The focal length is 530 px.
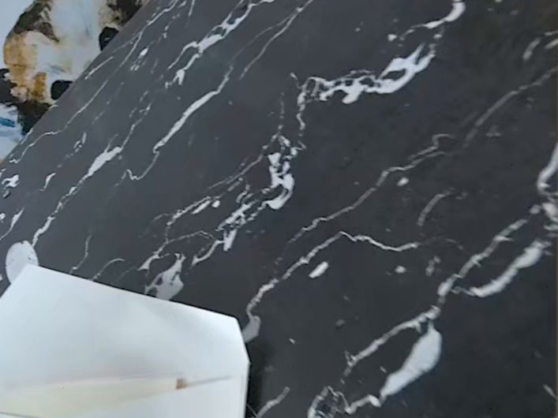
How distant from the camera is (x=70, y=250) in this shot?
0.308 metres

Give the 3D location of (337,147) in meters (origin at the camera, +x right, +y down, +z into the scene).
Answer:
(0.025, -0.024, 0.237)

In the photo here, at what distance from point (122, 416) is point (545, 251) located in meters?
0.175

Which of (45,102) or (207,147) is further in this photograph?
(45,102)

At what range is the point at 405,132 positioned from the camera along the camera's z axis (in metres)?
0.221

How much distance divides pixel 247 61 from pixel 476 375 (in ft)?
0.676

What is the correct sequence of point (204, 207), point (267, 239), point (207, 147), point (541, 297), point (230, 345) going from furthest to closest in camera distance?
1. point (207, 147)
2. point (204, 207)
3. point (267, 239)
4. point (230, 345)
5. point (541, 297)

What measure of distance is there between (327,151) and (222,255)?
0.065 meters

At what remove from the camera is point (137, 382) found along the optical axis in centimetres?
22.5

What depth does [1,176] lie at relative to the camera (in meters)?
0.403

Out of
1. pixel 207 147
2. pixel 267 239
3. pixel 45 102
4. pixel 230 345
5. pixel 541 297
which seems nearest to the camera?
pixel 541 297

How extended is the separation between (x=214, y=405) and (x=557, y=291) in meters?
0.125

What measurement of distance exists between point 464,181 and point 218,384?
11.7 centimetres

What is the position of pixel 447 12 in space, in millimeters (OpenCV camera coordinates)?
(73, -79, 243)

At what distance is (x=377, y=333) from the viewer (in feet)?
0.602

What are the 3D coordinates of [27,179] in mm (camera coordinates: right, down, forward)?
(-180, -18, 380)

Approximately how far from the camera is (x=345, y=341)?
188 mm

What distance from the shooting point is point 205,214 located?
0.261m

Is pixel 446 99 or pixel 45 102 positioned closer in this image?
pixel 446 99

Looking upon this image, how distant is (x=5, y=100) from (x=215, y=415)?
15.40 inches

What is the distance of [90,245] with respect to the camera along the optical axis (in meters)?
0.300

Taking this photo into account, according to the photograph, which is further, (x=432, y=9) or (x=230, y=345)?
(x=432, y=9)

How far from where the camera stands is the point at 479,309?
16.9 cm
